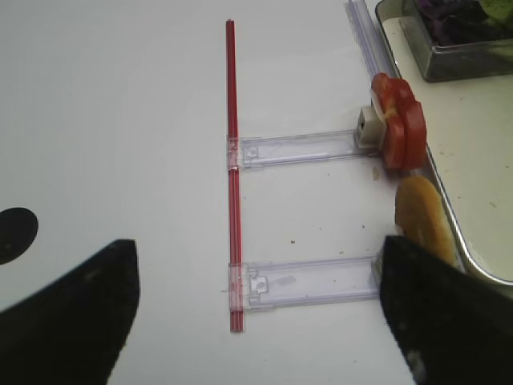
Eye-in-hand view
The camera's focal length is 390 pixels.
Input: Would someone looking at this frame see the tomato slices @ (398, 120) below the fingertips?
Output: no
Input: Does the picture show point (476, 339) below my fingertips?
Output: yes
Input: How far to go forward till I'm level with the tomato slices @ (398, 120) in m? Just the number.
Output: 0.210
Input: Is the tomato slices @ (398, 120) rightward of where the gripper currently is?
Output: yes
